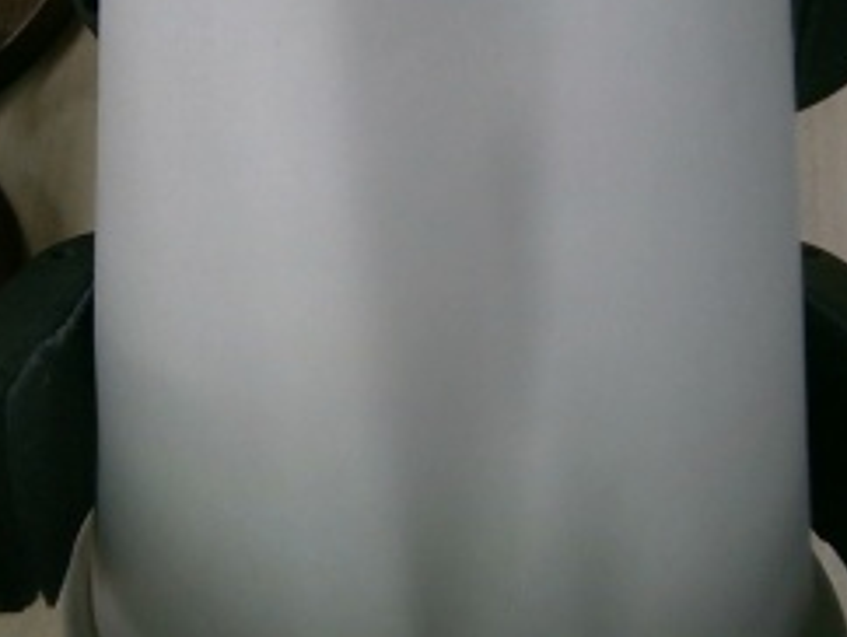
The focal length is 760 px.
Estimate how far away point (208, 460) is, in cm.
6.1
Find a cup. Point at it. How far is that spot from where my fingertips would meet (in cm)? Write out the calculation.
Where the fingertips would meet: pixel (415, 271), depth ≈ 11.4 cm
Cup: pixel (449, 222), depth ≈ 5.5 cm
Ahead = object depth - fingertip depth = 5.5 - 11.4 = -5.9 cm
Right of the fingertips ≈ -0.2 cm
Down from the fingertips ≈ -0.7 cm
Distance = √(ahead² + right² + down²) = √((-5.9)² + (-0.2)² + (-0.7)²) = 5.9 cm
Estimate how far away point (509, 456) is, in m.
0.06
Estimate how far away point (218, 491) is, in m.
0.06
